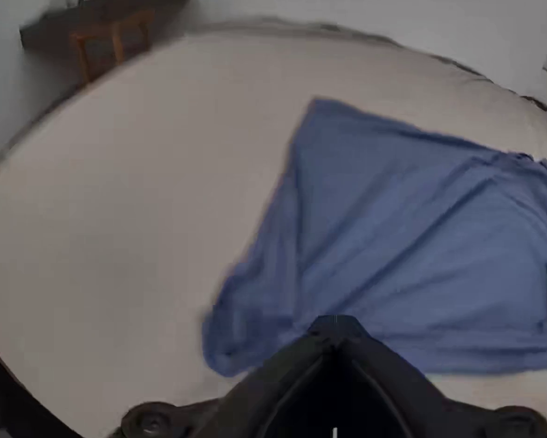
The spot at pixel (361,191) lies at roughly 315 mm from the camera.
From the viewpoint, the spot at pixel (428,174) is farther than the spot at pixel (521,344) by approximately 152 mm.
In camera coordinates, the spot at pixel (297,115) has a depth of 396 mm.
The estimated depth of the spot at pixel (541,147) from the camera is 508 mm.
The camera is separated from the spot at pixel (272,242) by 262 mm.
